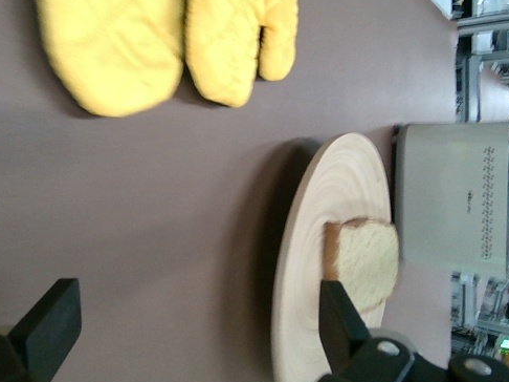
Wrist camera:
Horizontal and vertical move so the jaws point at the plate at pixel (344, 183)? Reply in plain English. Move 5.4 inches right and 0.1 inches up.
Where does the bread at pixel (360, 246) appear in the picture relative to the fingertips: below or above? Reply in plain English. The bread at pixel (360, 246) appears above the fingertips in the picture.
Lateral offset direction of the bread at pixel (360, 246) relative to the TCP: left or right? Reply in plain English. Right, as far as I can tell.
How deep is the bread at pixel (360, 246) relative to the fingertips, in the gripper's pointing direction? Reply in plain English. Estimated 11.0 inches.
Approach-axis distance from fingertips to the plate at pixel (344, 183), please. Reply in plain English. Still 10.8 inches.
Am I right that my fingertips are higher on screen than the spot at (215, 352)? Yes.
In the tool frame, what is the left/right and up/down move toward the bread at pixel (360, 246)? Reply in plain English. Move 6.3 inches right and 2.7 inches down.
